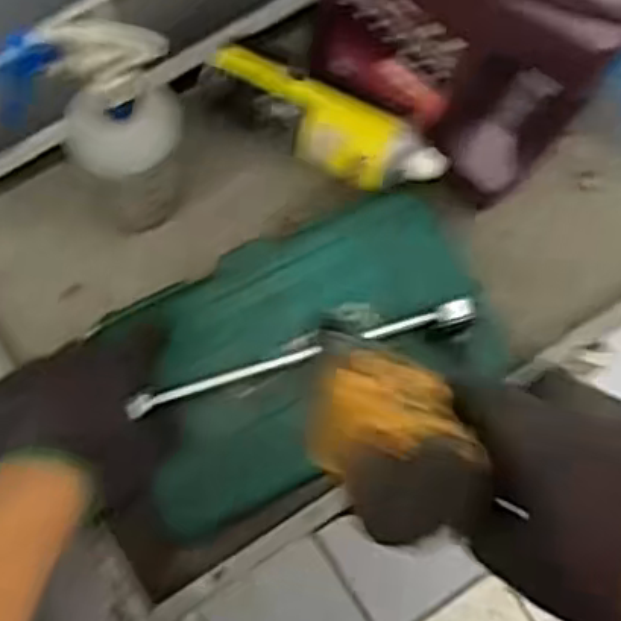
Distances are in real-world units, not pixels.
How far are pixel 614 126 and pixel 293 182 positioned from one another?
0.309 metres

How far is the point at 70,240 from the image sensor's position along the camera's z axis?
72.0 cm

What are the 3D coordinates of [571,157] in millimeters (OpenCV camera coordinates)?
(237, -139, 851)

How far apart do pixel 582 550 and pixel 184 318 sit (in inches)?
13.55

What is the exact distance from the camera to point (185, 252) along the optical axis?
729 mm

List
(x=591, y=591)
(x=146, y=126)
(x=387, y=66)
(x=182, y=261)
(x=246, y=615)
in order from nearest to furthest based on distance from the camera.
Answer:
1. (x=591, y=591)
2. (x=146, y=126)
3. (x=387, y=66)
4. (x=182, y=261)
5. (x=246, y=615)

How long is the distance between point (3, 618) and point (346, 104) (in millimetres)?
411

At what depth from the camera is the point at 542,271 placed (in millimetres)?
895

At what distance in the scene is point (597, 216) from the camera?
2.859ft

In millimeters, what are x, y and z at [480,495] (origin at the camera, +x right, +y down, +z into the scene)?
(76, 83, 409)

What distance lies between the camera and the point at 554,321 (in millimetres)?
909

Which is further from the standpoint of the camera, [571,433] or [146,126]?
[146,126]

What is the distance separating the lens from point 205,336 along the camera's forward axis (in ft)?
2.128

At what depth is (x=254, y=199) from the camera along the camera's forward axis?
2.396ft

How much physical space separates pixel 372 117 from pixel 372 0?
0.078 m

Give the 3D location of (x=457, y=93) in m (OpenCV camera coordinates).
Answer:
(0.101, -0.150, 0.644)

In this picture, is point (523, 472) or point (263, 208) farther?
point (263, 208)

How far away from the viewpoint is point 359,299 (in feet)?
2.250

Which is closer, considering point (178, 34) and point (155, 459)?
point (155, 459)

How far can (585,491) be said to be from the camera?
15.45 inches

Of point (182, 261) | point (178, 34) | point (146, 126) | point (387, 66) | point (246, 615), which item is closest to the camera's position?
point (146, 126)

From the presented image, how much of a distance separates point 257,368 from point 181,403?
0.200 ft

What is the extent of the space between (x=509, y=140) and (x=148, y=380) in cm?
31.6
